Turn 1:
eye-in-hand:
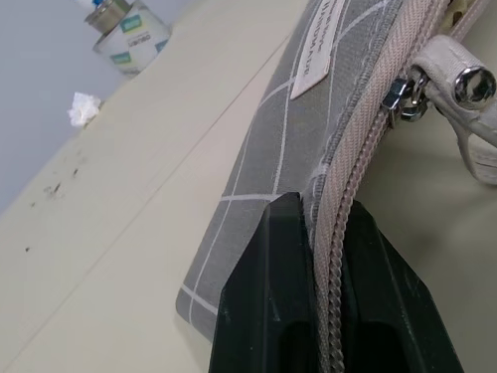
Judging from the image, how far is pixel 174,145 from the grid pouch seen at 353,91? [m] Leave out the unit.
0.227
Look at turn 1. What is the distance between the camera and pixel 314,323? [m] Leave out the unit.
0.058
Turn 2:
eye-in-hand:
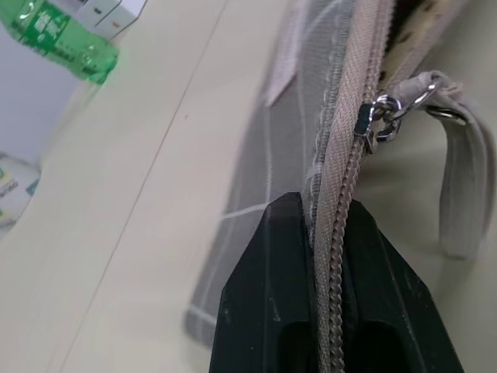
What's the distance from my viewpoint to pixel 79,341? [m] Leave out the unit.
0.253
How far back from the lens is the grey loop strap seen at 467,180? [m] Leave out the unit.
0.089
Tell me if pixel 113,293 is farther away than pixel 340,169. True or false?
true
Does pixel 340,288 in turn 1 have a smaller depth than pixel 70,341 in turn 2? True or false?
true
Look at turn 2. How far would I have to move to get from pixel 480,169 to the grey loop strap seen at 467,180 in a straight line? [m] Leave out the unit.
0.004
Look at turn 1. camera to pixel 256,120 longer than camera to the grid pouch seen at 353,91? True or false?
true
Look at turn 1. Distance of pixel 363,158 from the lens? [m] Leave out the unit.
0.071
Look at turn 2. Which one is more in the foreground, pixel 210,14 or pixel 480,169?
pixel 480,169
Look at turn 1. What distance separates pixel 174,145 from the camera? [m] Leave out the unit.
0.293
